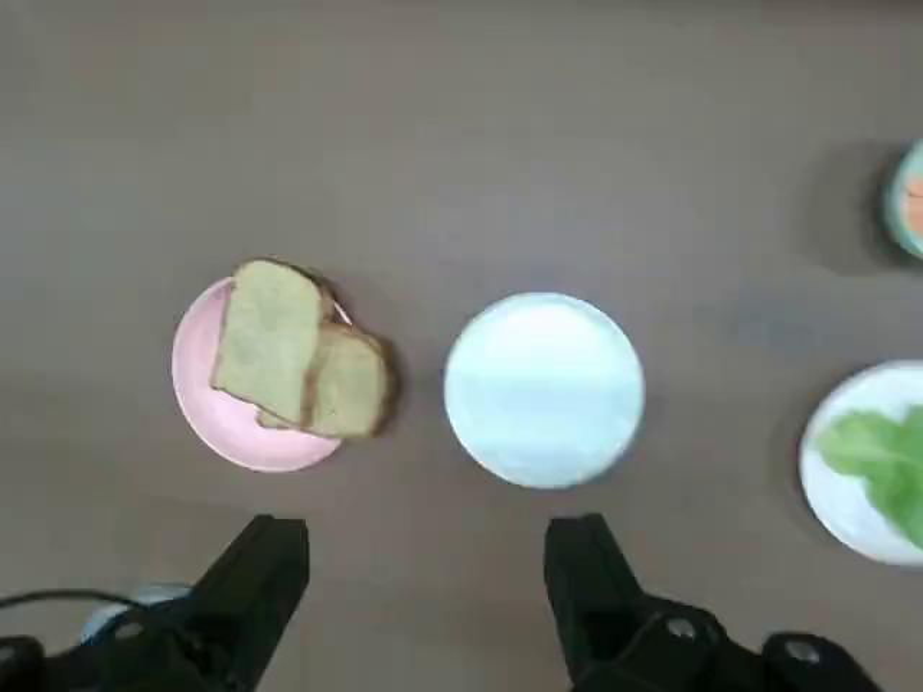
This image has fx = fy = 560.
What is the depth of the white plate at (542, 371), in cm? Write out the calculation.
Actual size: about 19.0 cm
Edge pixels: (444, 390), (643, 390)
Size in the image = 643 - 444 = 199 px
Depth = focal length * actual size / size in the image = 560 * 19.0 / 199 = 53.5 cm
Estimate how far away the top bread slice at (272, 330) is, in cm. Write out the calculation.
Actual size: about 13.7 cm
Edge pixels: (253, 403), (290, 267)
Size in the image = sqrt((290 - 253)^2 + (403 - 267)^2) = 141 px
Depth = focal length * actual size / size in the image = 560 * 13.7 / 141 = 54.4 cm
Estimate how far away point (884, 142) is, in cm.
49.6
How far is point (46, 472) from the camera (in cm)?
61.7
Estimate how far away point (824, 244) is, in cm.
50.9
